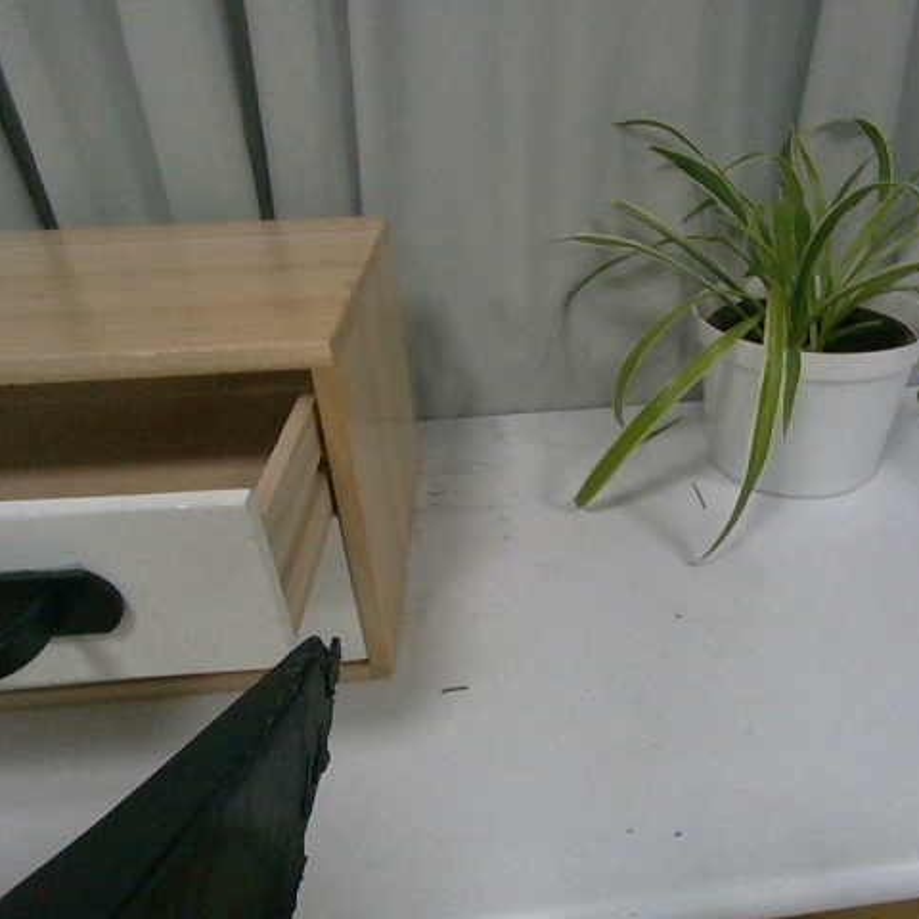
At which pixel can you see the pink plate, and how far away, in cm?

There isn't a pink plate in this view.

